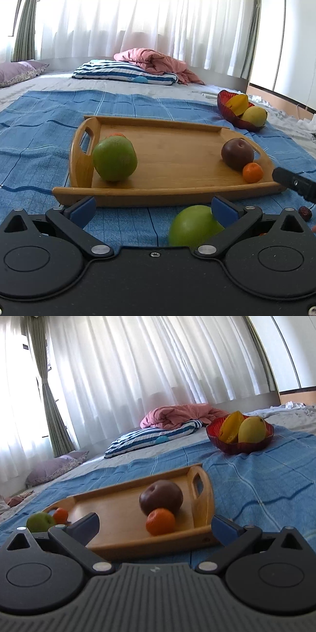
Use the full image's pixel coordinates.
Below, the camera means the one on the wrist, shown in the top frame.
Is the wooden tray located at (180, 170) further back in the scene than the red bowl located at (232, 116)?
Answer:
no
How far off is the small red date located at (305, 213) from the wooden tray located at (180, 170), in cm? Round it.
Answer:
Looks like 23 centimeters.
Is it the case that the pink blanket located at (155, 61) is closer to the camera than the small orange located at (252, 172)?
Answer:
no
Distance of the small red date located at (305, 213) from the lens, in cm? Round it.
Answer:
The depth is 21 centimeters.
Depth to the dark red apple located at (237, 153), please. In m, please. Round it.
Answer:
The dark red apple located at (237, 153) sits about 0.30 meters away.
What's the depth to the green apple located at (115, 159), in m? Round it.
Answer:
0.21 meters.
